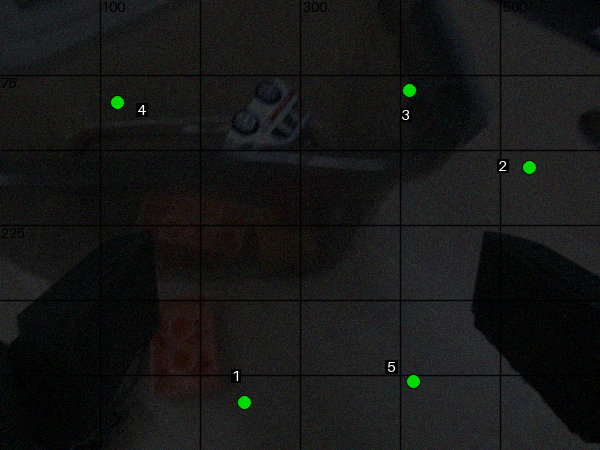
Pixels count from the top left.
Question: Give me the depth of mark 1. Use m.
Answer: It's 0.211m away.

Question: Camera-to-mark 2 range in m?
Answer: 0.302m from the camera.

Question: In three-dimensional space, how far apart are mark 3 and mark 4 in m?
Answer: Best guess: 0.236m.

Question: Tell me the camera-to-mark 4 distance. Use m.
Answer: It's roughly 0.309m from the lens.

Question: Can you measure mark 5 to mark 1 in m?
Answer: My estimate is 0.091m.

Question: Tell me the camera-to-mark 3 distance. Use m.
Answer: Maybe 0.172m.

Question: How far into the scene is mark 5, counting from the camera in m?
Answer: Mark 5 sits about 0.222m away.

